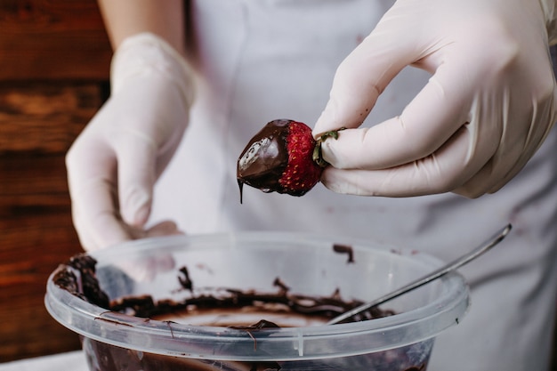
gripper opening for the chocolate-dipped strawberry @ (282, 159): 0.039 metres
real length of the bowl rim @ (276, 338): 0.198 metres
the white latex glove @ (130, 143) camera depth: 0.685 metres
